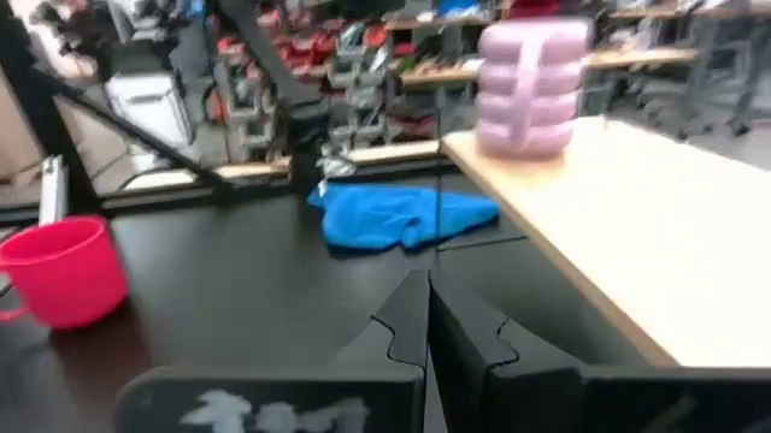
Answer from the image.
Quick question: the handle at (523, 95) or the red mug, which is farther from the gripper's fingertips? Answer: The red mug
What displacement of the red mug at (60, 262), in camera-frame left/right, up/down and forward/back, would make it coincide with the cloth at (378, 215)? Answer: 29.4 cm right, then 4.4 cm up, then 17.6 cm forward
